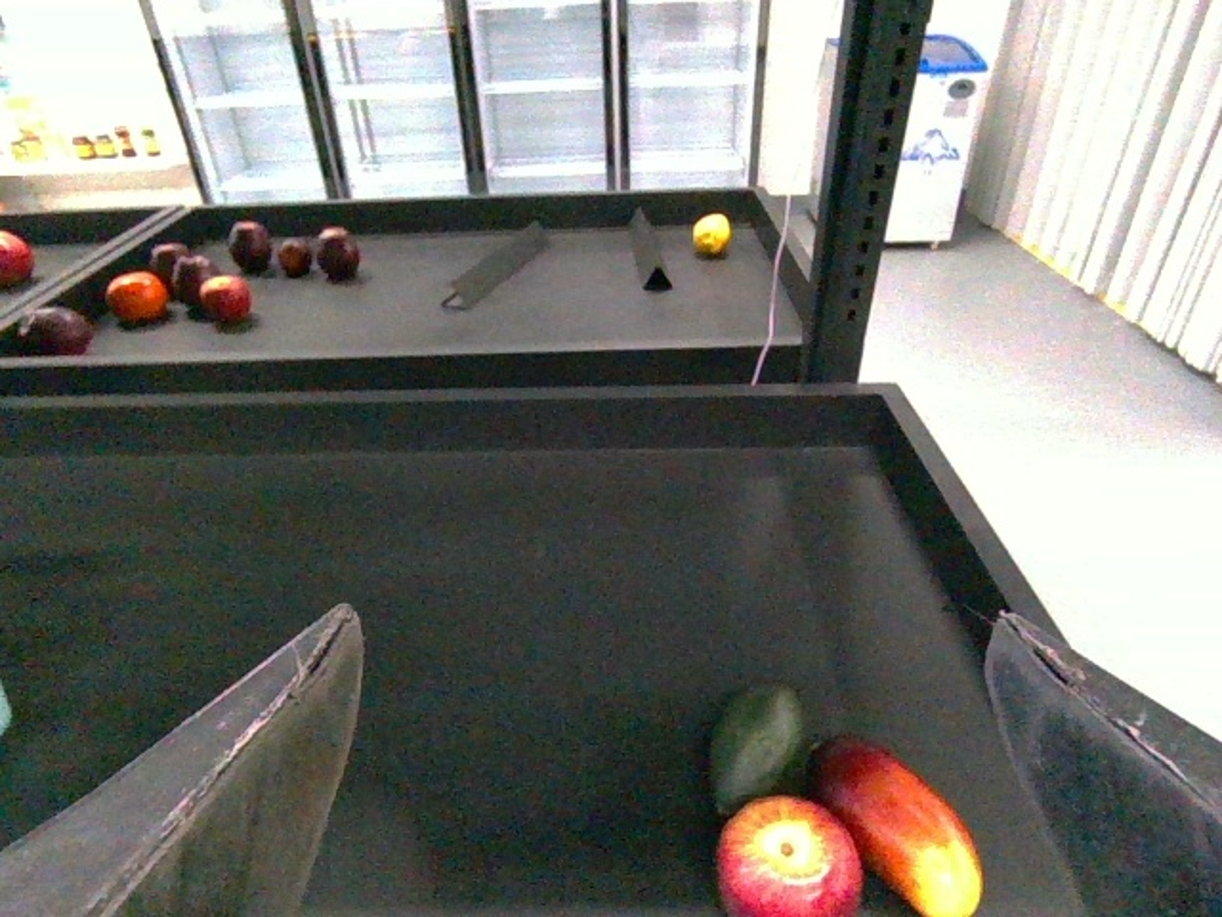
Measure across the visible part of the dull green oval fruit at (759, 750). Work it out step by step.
Actual size ≈ 5.8 cm
Edge pixels: (711, 750), (799, 750)
Size in the image = 799 − 711 = 88 px
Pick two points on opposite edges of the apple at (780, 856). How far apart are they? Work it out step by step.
Actual size ≈ 7.7 cm
Edge pixels: (716, 856), (858, 856)
Size in the image = 858 − 716 = 142 px
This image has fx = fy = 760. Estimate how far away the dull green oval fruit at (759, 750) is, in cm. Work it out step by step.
Depth = focal length × actual size ÷ size in the image = 760 × 5.8 ÷ 88 = 50.1 cm
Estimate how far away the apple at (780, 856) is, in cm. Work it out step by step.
Depth = focal length × actual size ÷ size in the image = 760 × 7.7 ÷ 142 = 41.2 cm
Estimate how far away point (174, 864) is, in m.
0.063
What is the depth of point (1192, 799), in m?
0.069
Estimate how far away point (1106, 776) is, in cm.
7.9
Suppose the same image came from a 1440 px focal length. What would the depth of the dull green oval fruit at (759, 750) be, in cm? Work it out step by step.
Depth = focal length × actual size ÷ size in the image = 1440 × 5.8 ÷ 88 = 94.9 cm
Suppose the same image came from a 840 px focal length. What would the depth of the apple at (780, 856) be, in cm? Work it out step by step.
Depth = focal length × actual size ÷ size in the image = 840 × 7.7 ÷ 142 = 45.5 cm
